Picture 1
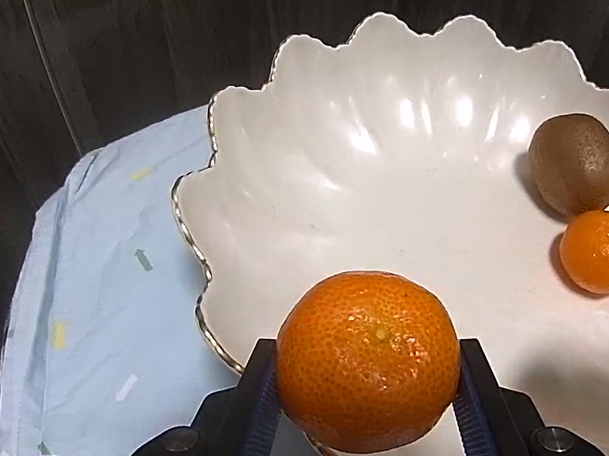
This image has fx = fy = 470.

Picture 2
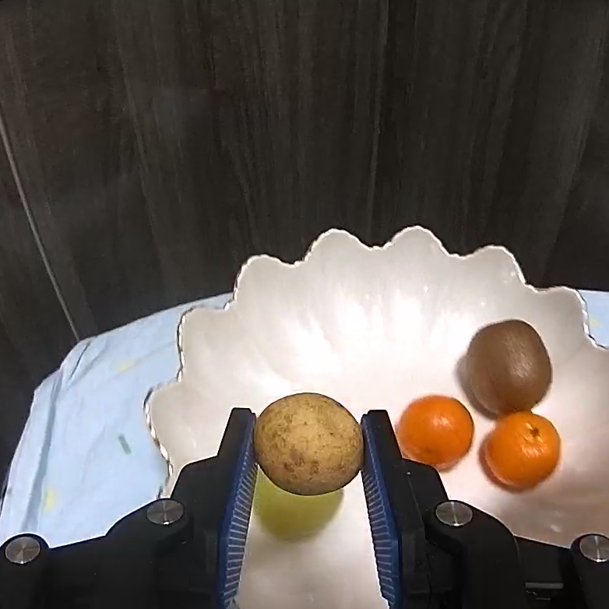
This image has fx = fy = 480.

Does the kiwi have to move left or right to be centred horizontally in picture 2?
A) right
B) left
B

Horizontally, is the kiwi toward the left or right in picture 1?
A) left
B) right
B

